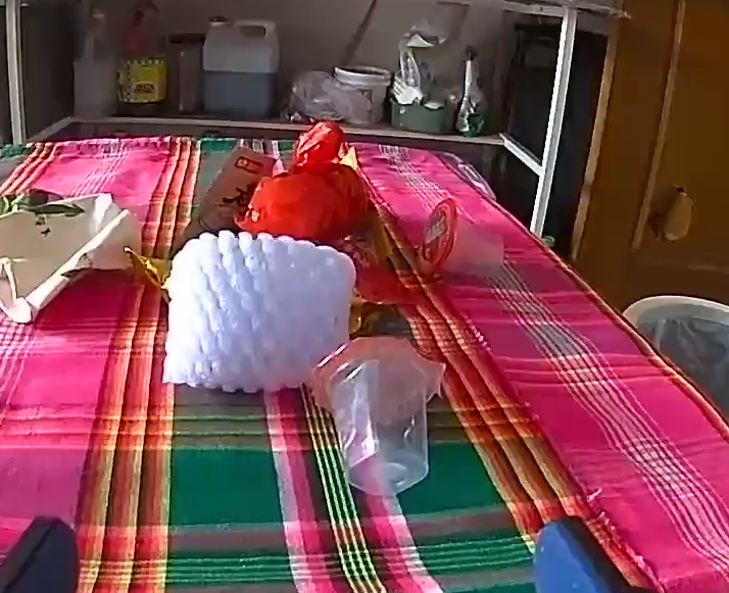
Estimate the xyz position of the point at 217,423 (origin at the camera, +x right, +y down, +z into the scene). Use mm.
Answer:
(-55, 48, 229)

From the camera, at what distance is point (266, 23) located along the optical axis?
4.144ft

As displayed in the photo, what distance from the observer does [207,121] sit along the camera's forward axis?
1.305m

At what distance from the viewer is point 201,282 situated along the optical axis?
0.228 m

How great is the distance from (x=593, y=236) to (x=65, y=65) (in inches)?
47.38

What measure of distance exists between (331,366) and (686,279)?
4.553 feet

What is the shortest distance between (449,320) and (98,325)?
0.576 feet

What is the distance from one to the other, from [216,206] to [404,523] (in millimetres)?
205

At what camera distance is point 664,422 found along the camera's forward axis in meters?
0.261

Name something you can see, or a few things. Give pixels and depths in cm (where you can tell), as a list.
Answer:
- clear plastic cup (381, 414)
- red plastic bag (312, 199): 31.3 cm
- white foam fruit net (259, 312)
- red-lidded tub (442, 238): 35.2 cm
- cream paper wrapper (52, 251): 31.3 cm

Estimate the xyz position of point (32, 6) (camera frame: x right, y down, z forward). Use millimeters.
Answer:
(-627, -584, 1008)

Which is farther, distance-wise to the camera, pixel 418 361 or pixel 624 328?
pixel 624 328

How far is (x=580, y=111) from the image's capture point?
1.284 m

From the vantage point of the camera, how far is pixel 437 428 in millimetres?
241

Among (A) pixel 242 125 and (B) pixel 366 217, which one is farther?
(A) pixel 242 125

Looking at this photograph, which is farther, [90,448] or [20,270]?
[20,270]

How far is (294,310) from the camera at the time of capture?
23.1 centimetres

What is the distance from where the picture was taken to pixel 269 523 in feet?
0.613
